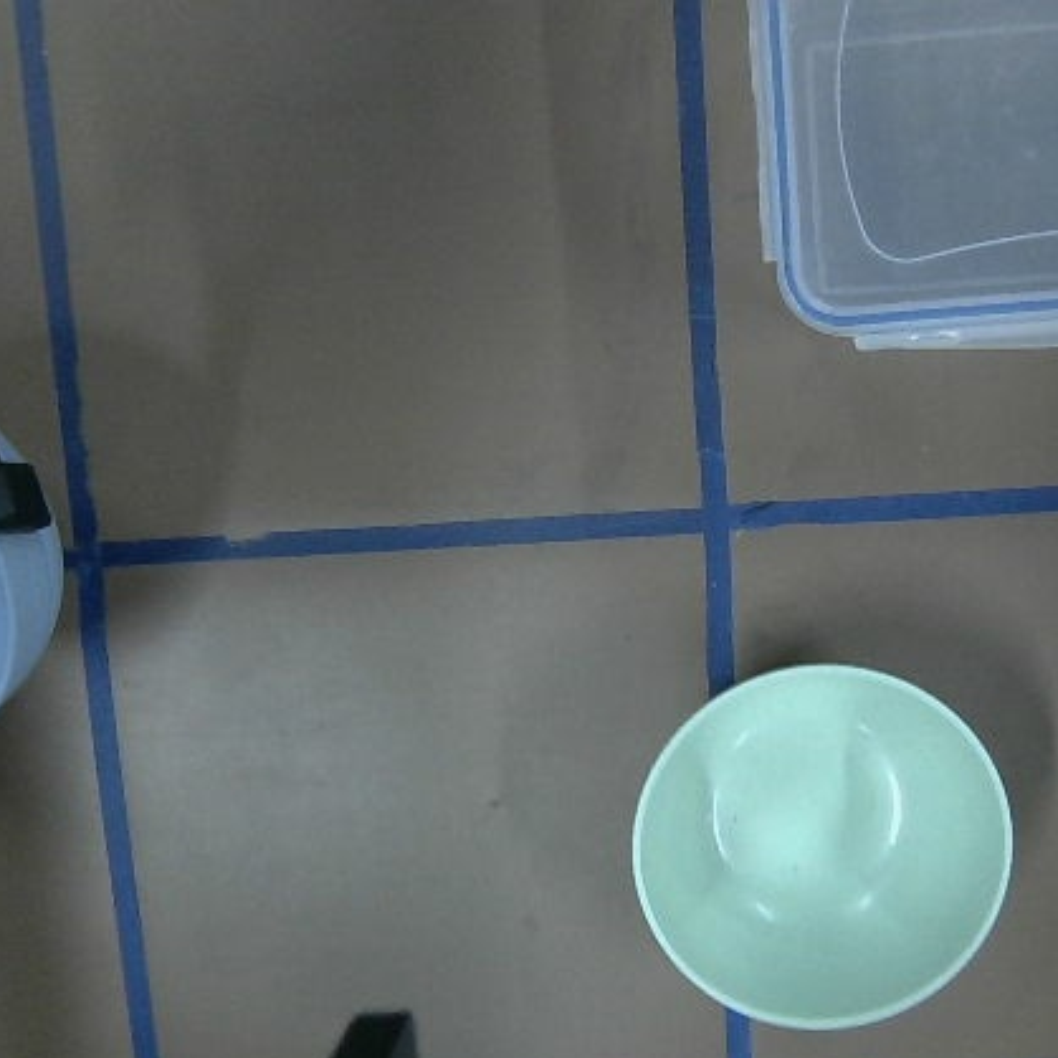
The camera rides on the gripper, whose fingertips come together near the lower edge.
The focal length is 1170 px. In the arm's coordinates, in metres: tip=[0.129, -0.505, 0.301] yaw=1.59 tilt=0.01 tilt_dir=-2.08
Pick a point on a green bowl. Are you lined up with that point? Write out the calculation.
Green bowl: at (823, 828)
Where the gripper would land: (725, 699)
Offset right in the picture: about 0.039 m
Offset up in the picture: about -0.057 m
Picture right, in the arm's axes = (cos(yaw), sin(yaw)) = (cos(1.59), sin(1.59)) = (-0.019, 1.000)
Picture up, in the arm's axes = (-sin(yaw), cos(yaw)) = (-1.000, -0.019)
Move = offset right * picture right + offset up * picture up = 0.039 * (-0.019, 1.000) + (-0.057) * (-1.000, -0.019) = (0.056, 0.040) m
New position = tip + move = (0.129, -0.505) + (0.056, 0.040) = (0.185, -0.465) m
Length of the move = sqrt(0.056^2 + 0.040^2) = 0.069 m
Lined up (within 0.02 m)? 0.069 >= 0.02, so no
